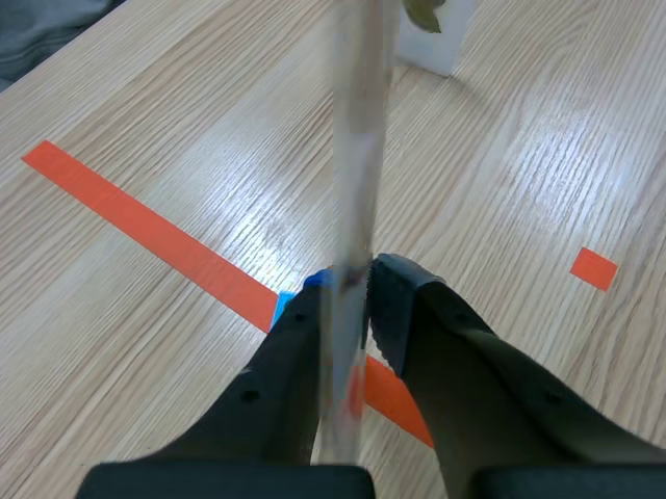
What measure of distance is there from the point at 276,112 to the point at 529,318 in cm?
18.8

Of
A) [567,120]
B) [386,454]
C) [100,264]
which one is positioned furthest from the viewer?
[567,120]

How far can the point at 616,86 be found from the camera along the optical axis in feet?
0.852

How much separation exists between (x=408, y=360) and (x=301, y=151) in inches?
6.62

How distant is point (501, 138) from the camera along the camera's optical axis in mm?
247

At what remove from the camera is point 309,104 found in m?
0.259

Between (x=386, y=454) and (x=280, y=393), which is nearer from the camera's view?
(x=280, y=393)

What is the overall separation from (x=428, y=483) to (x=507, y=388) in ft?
0.422

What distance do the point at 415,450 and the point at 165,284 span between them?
0.148 meters

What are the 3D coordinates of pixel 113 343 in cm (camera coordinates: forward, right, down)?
(20.3, -11.1, 4.3)

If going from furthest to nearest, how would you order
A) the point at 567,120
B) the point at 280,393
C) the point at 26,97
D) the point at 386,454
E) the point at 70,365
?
1. the point at 26,97
2. the point at 567,120
3. the point at 70,365
4. the point at 386,454
5. the point at 280,393

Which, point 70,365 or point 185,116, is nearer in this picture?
point 70,365

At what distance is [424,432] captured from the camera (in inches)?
7.22

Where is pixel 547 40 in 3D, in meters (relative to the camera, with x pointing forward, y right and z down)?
(0.281, 0.146, -0.151)

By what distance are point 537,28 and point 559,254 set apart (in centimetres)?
17.8

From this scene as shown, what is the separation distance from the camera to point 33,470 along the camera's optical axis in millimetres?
183

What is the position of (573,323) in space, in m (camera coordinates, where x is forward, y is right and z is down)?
(0.198, 0.116, 0.033)

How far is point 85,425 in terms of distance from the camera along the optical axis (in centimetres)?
18.9

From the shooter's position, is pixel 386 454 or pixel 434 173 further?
pixel 434 173

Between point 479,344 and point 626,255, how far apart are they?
18.2cm

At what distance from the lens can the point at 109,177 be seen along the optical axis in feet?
0.802

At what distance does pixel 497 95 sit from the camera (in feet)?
0.860

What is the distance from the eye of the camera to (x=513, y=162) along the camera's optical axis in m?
0.240
